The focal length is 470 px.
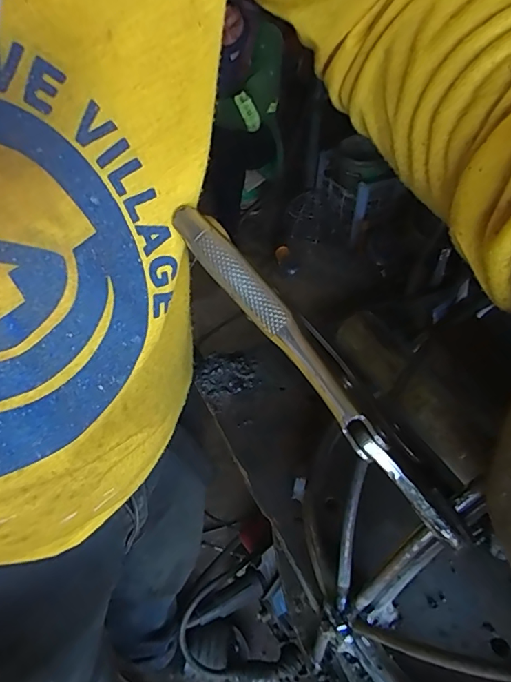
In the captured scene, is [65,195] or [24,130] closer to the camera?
[24,130]

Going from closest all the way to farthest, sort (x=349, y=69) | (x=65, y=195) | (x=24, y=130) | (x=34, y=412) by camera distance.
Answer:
(x=24, y=130) < (x=65, y=195) < (x=34, y=412) < (x=349, y=69)

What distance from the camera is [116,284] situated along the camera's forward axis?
0.191 m

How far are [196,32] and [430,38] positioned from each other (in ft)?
0.287

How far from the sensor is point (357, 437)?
0.169 m

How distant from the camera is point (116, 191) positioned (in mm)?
182

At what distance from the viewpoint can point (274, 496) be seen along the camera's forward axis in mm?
265

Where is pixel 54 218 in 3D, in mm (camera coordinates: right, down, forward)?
(-73, -45, 170)

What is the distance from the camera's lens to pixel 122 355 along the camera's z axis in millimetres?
204

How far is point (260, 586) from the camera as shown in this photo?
0.667 metres

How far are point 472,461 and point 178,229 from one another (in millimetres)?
185

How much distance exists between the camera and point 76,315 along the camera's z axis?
188 millimetres

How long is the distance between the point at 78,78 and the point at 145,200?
4.9cm

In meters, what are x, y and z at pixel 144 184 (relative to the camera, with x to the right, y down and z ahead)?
(-0.044, -0.062, 0.186)

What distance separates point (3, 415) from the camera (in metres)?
0.187

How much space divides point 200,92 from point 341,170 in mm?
1693

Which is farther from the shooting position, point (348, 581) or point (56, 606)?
point (56, 606)

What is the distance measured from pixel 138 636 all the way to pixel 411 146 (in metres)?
0.852

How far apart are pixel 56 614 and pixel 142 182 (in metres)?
0.343

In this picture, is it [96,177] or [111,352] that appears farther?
[111,352]

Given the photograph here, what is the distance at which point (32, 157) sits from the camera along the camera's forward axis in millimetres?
155

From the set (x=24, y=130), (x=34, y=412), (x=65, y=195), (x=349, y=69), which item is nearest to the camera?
(x=24, y=130)

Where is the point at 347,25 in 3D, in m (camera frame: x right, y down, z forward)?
(0.040, -0.137, 0.203)
